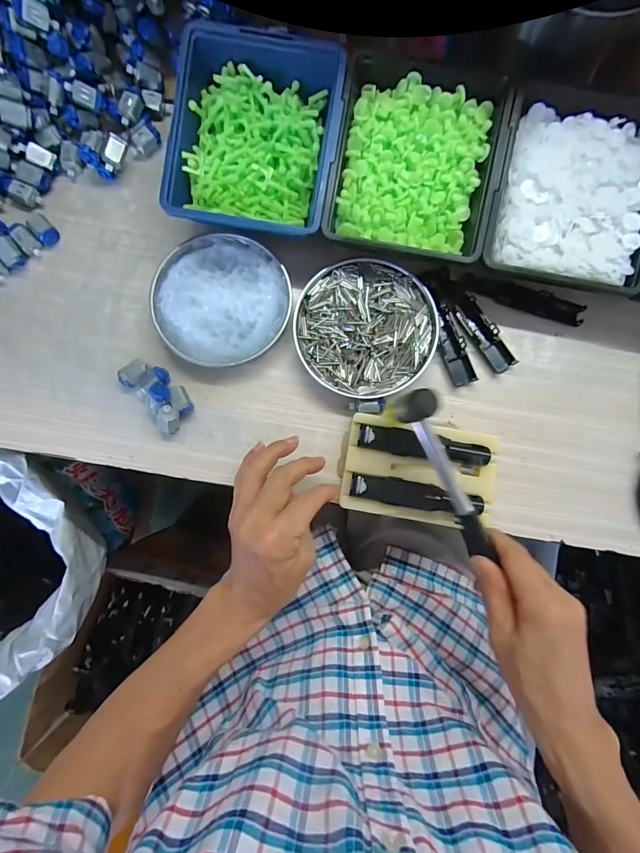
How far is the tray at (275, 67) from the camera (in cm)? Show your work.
Opposite edges: (267, 32), (238, 230)
Real span ≈ 18.7 cm
Span in the image = √((267 − 238)² + (230 − 32)²) = 200 px
Focal length ≈ 380 px
Distance = focal length × real span ÷ span in the image = 380 × 18.7 ÷ 200 = 35.5 cm
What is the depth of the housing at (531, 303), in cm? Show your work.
Opposite edges: (461, 281), (581, 316)
Real span ≈ 12.5 cm
Span in the image = √((581 − 461)² + (316 − 281)²) = 125 px
Distance = focal length × real span ÷ span in the image = 380 × 12.5 ÷ 125 = 38.0 cm
